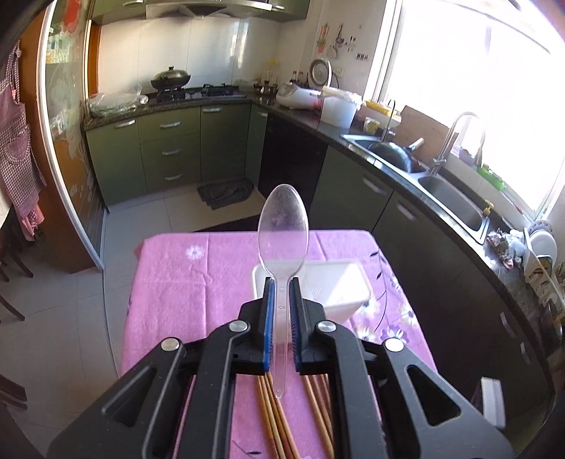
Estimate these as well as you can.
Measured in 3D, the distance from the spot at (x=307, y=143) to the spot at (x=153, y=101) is 121.0 centimeters.
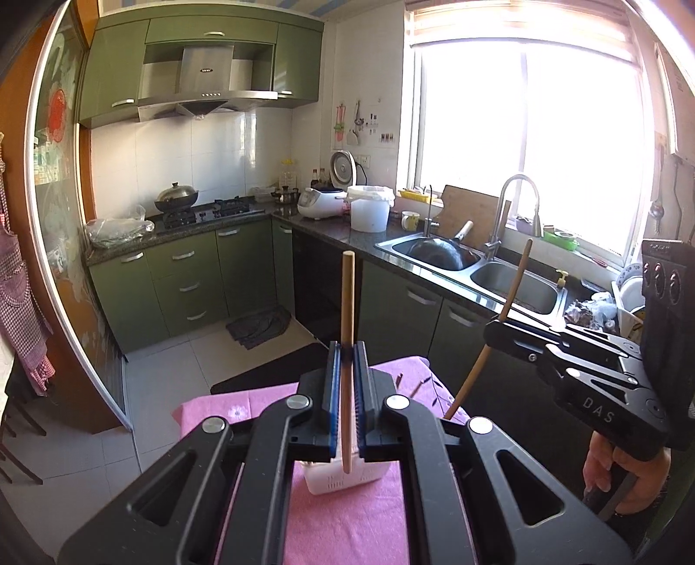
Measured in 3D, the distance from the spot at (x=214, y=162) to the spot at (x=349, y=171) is 112.1 centimeters.
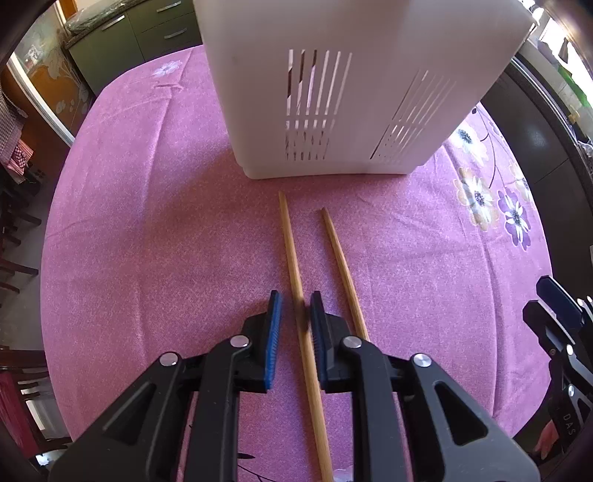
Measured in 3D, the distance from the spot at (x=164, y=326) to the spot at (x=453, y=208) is 23.2 centimeters.
